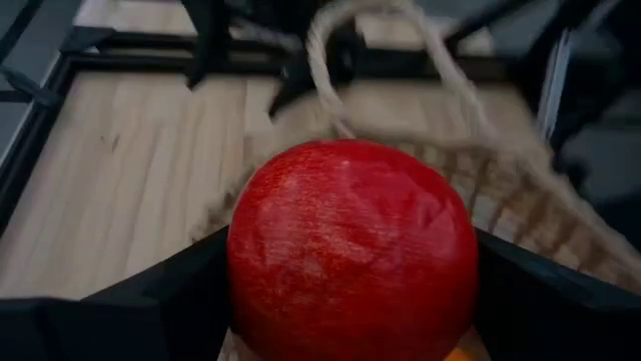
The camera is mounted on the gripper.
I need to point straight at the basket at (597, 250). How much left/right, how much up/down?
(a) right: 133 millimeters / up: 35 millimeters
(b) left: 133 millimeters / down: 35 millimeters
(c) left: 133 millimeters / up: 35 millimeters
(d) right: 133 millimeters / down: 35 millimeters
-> (d) right: 133 millimeters / down: 35 millimeters
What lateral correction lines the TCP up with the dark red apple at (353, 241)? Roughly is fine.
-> left: 3 millimeters
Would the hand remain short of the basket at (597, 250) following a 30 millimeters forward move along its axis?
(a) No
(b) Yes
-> (b) Yes
